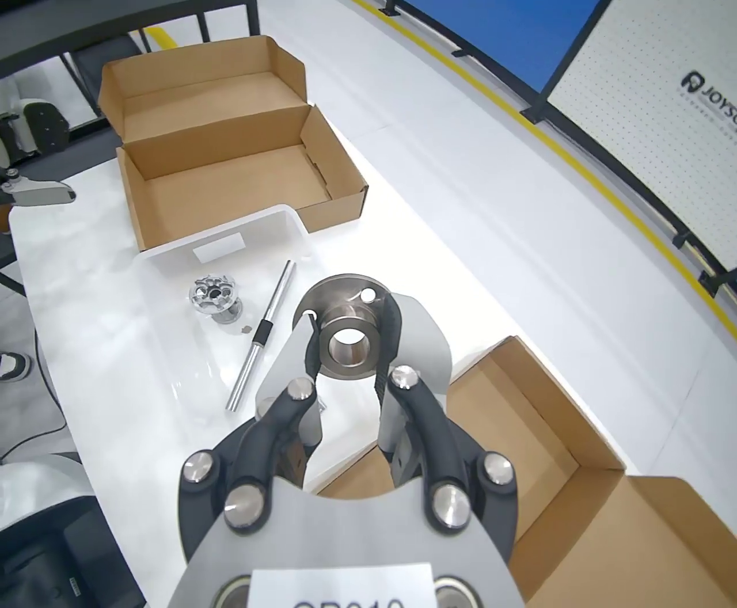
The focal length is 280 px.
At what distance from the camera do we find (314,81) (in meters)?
1.31

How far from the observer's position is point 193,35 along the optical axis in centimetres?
134.1

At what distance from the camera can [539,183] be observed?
3.994ft

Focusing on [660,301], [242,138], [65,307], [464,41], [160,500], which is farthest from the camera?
[464,41]

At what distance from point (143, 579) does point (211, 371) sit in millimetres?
220

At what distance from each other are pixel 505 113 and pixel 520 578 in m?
1.75

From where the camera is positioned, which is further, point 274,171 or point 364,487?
point 274,171

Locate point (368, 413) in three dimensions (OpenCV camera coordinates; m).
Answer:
(0.002, 0.148, 0.349)

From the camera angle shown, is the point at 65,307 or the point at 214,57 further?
the point at 214,57

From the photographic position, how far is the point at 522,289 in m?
1.01

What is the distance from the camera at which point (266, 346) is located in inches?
14.48

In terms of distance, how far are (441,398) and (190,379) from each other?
14.09 inches

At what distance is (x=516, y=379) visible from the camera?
0.37 m

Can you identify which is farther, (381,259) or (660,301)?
(660,301)

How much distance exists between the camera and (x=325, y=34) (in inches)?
58.42

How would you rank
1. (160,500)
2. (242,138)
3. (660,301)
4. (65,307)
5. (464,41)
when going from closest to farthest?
(160,500) → (65,307) → (242,138) → (660,301) → (464,41)

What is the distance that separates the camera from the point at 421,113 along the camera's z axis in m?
1.30

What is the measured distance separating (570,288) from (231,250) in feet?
3.83

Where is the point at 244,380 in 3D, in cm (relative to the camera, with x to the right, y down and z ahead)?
(-15.1, 10.3, 33.6)

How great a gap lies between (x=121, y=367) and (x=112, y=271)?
0.481 feet

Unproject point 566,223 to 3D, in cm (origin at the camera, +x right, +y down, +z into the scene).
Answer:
(85.0, -31.3, 115.3)

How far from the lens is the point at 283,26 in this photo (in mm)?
1497

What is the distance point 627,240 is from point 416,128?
1071mm
